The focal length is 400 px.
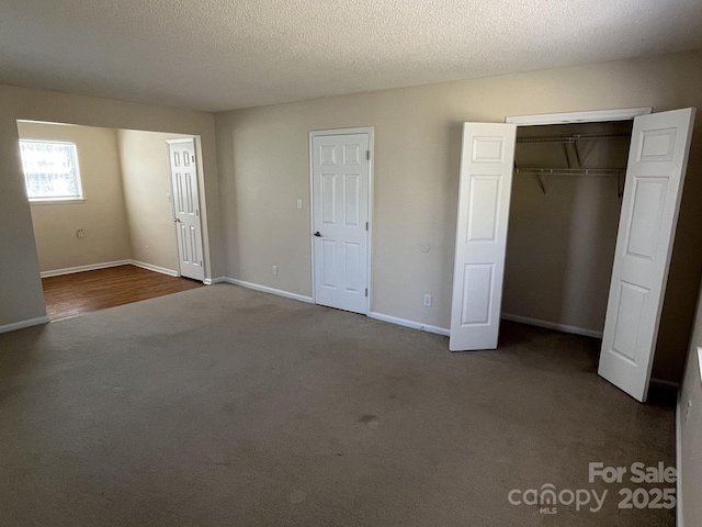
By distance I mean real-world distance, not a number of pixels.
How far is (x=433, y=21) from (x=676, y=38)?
1.60 metres

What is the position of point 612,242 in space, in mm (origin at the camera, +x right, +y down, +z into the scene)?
(2510, -205, 3836)

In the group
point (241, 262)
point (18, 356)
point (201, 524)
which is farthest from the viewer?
point (241, 262)

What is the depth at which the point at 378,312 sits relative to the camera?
15.0 ft

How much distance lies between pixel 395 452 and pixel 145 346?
106 inches

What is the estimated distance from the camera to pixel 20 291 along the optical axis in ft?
13.7

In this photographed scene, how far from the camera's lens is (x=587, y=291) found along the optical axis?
4.02 meters

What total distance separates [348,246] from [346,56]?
7.12ft

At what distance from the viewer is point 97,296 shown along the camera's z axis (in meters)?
5.42

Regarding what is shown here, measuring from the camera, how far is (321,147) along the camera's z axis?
465 centimetres

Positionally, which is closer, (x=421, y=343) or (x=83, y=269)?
(x=421, y=343)

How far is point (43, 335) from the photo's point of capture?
4059 mm

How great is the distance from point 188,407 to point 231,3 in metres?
2.49

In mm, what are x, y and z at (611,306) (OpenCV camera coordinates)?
(2009, 334, 3084)

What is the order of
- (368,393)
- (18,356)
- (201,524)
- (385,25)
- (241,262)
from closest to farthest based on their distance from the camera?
(201,524) < (385,25) < (368,393) < (18,356) < (241,262)

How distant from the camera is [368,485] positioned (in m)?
2.08

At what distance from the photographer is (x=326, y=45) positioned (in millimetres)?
2703

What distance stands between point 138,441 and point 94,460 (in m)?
0.23

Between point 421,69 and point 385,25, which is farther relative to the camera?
point 421,69

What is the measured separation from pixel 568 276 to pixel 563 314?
1.36 ft

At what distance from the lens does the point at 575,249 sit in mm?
4043

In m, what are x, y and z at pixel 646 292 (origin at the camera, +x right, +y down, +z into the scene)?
(2.02, 0.20, 2.74)
